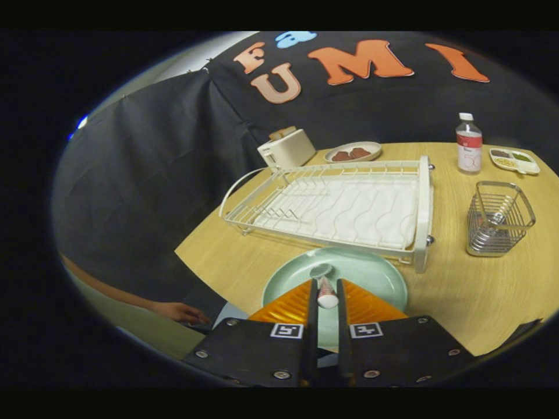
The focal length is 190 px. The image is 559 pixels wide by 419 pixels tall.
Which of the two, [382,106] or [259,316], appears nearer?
[259,316]

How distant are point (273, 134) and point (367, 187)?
405 millimetres

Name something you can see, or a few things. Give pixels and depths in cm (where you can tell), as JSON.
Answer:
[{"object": "spoon", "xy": [325, 282]}, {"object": "pale green plate", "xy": [371, 273], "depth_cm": 22.2}, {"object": "white dish rack", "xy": [345, 203], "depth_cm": 39.3}, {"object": "bottle", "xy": [469, 144], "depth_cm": 21.7}, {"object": "small divided tray", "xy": [514, 160]}, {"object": "white toaster", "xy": [287, 148], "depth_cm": 60.8}]

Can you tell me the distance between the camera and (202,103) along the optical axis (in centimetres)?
84.7

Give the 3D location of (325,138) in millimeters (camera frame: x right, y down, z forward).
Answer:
(185, -352, 752)

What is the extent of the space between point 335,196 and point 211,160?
0.792m

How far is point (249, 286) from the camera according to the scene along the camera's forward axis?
0.333 metres

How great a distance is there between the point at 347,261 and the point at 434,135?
1.936ft

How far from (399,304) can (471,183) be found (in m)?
0.345

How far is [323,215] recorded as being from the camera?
40.0 cm

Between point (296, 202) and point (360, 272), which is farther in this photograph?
point (296, 202)

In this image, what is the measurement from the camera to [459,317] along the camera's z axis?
0.376 ft

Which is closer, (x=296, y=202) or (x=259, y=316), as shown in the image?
(x=259, y=316)

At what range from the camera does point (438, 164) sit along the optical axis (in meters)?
0.347

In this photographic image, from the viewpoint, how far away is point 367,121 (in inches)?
22.68

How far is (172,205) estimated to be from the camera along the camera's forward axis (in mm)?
890

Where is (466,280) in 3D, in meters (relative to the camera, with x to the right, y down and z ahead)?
(0.243, 0.110, 0.144)

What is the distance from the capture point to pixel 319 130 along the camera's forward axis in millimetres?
739
